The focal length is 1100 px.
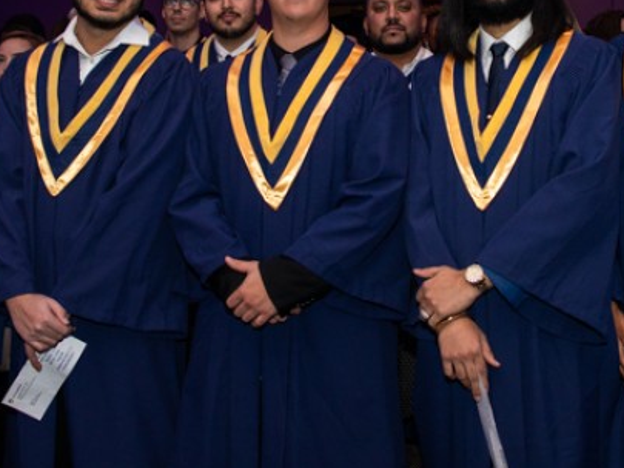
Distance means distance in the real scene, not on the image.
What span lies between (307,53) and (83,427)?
4.07 feet

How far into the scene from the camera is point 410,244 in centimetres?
296

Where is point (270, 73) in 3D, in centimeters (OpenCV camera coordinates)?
(-12, -48, 327)

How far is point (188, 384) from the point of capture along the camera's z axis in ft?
10.6

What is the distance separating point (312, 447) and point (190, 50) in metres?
3.24

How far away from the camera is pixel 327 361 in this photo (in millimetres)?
3119

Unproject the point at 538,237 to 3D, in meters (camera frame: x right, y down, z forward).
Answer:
(0.58, 0.01, 2.78)

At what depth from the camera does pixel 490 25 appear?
10.1 ft

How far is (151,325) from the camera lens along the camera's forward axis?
10.5 feet

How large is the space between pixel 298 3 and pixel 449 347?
112cm

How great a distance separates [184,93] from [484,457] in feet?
4.56

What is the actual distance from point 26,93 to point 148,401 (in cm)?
98

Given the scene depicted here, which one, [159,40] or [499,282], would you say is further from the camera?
[159,40]

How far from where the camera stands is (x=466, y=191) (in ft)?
9.72

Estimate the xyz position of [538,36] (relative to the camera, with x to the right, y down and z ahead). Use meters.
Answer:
(0.64, -0.56, 3.04)

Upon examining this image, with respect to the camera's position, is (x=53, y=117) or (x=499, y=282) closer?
(x=499, y=282)

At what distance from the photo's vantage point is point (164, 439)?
10.8ft

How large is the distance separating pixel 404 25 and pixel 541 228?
2.74 meters

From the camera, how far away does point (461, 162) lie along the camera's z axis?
2.98 meters

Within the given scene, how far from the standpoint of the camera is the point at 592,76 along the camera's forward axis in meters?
2.97
